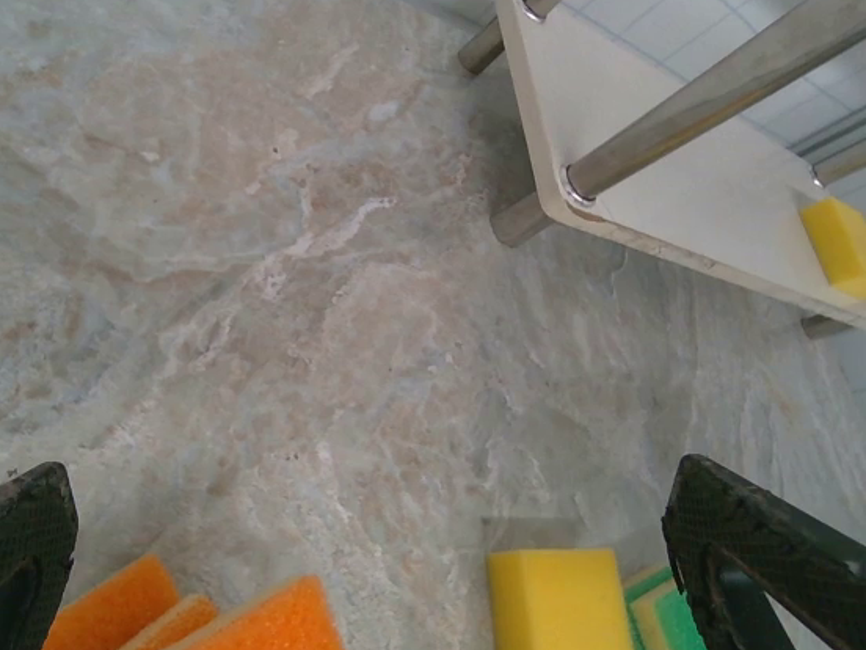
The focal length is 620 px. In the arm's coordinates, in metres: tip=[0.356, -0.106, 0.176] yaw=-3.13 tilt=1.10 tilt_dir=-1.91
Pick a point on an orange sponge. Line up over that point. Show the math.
Orange sponge: at (101, 622)
Going straight down, the gripper lands at: (107, 567)
Offset right in the picture: about -0.003 m
Offset up in the picture: about -0.018 m
Picture right, in the arm's axes = (cos(yaw), sin(yaw)) = (cos(-3.13), sin(-3.13)) = (-1.000, -0.012)
Picture up, in the arm's axes = (-sin(yaw), cos(yaw)) = (0.012, -1.000)
Move = offset right * picture right + offset up * picture up = -0.003 * (-1.000, -0.012) + (-0.018) * (0.012, -1.000) = (0.003, 0.018) m
Goal = tip + move = (0.356, -0.106) + (0.003, 0.018) = (0.359, -0.088) m
Distance to move = sqrt(0.003^2 + 0.018^2) = 0.018 m
Lined up before the move (within 0.02 m)? 0.018 < 0.02, so yes
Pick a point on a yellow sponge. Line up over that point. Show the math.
Yellow sponge: at (557, 598)
Going straight down, the gripper lands at: (107, 567)
Offset right in the picture: about 0.202 m
Offset up in the picture: about -0.008 m
Picture right, in the arm's axes = (cos(yaw), sin(yaw)) = (cos(-3.13), sin(-3.13)) = (-1.000, -0.012)
Picture up, in the arm's axes = (-sin(yaw), cos(yaw)) = (0.012, -1.000)
Move = offset right * picture right + offset up * picture up = 0.202 * (-1.000, -0.012) + (-0.008) * (0.012, -1.000) = (-0.202, 0.006) m
Goal = tip + move = (0.356, -0.106) + (-0.202, 0.006) = (0.154, -0.100) m
Distance to move = sqrt((-0.202)^2 + 0.006^2) = 0.202 m
Lined up before the move (within 0.02 m)? 0.202 >= 0.02, so no
